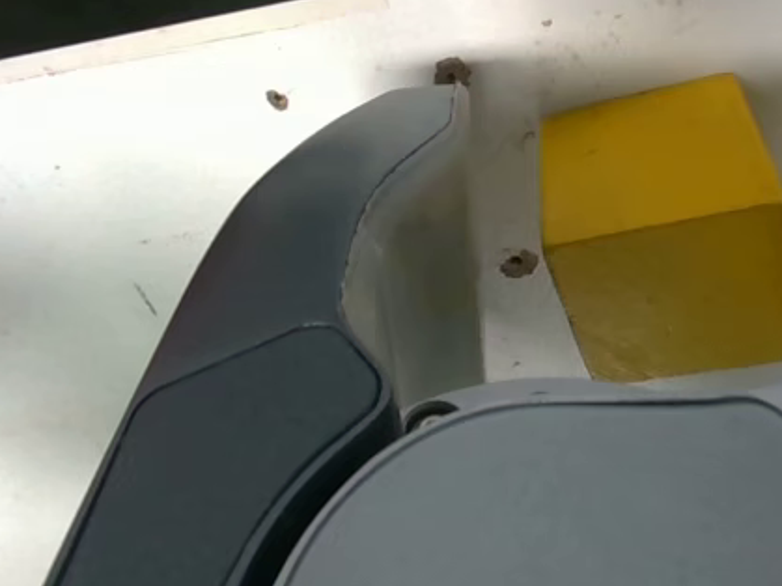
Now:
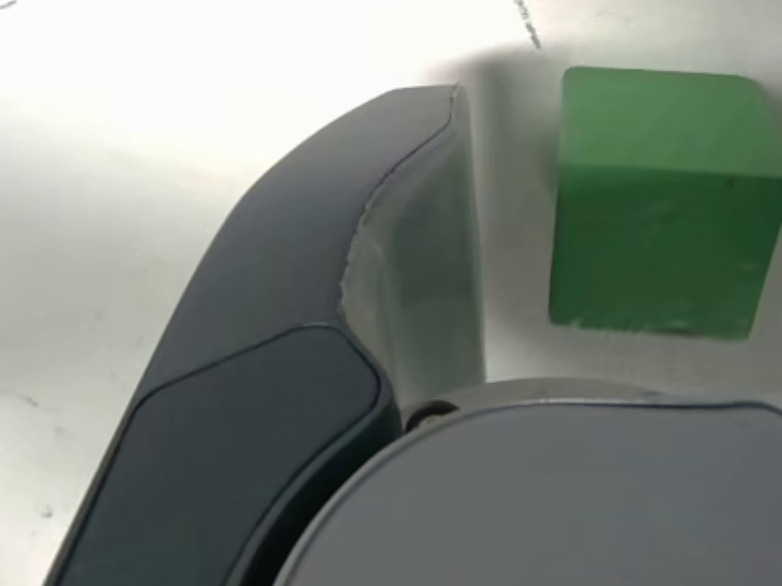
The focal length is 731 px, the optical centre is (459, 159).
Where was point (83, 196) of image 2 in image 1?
out of view
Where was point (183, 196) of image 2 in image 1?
out of view
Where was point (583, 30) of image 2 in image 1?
hidden
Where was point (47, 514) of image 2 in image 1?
out of view
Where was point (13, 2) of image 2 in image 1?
out of view
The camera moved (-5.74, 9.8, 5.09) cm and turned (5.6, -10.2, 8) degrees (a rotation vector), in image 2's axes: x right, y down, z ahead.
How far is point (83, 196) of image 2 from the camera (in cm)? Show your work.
In image 1: out of view, so can't triangulate
Depth by eye ≈ 20.3 cm
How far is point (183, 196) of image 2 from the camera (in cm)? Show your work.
In image 1: out of view, so can't triangulate
Depth by eye ≈ 19.8 cm
